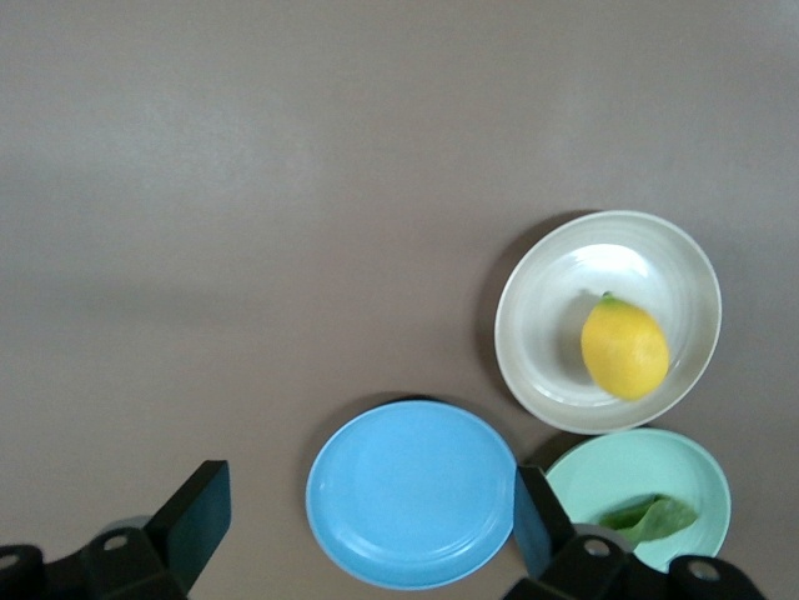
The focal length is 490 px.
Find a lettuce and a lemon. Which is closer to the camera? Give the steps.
Lettuce: at (647, 515), depth: about 46.3 cm
Lemon: at (623, 349), depth: about 38.1 cm
Depths: 38.1 < 46.3
Closer to the camera: lemon
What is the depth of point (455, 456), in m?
0.453
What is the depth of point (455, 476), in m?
0.458
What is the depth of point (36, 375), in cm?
43.5
